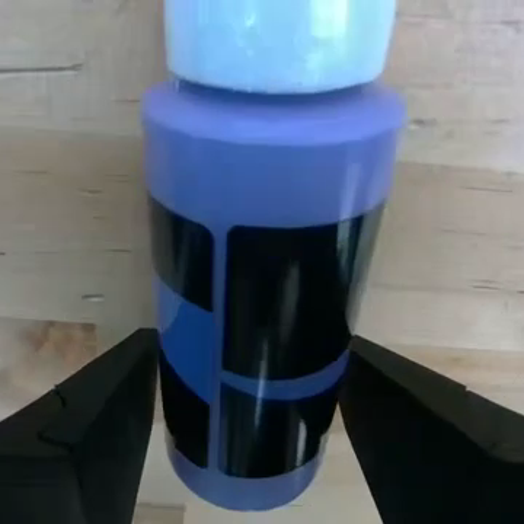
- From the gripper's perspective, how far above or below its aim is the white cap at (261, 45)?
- up 0.060 m
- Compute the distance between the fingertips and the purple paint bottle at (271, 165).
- ~0.063 m
